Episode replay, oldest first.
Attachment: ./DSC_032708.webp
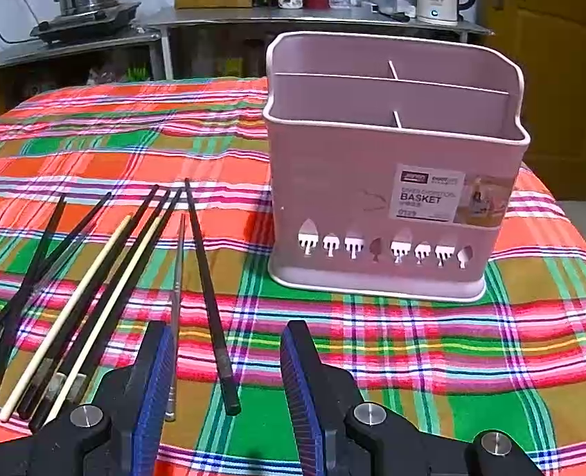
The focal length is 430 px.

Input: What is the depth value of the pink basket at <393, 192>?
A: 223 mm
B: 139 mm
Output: A
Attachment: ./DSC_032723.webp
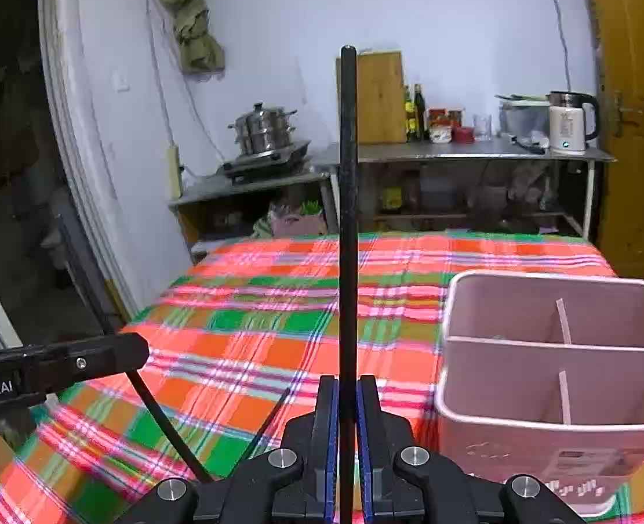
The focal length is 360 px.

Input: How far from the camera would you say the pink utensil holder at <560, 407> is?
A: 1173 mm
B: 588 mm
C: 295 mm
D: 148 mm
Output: D
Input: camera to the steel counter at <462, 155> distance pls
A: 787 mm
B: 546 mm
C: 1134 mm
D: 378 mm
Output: C
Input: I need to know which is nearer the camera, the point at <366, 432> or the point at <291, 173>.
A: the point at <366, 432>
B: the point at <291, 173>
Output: A
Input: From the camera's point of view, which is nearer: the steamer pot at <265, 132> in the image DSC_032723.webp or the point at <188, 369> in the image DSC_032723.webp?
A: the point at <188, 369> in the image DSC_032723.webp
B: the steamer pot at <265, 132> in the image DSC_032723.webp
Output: A
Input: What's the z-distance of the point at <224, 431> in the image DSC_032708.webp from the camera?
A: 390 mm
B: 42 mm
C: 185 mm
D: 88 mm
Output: C
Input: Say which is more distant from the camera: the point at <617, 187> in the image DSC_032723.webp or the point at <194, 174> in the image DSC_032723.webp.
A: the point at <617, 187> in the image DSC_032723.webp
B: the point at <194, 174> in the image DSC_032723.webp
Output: B
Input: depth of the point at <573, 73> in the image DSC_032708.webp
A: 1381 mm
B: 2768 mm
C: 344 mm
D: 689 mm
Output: A
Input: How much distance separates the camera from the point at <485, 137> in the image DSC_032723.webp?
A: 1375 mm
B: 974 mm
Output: A
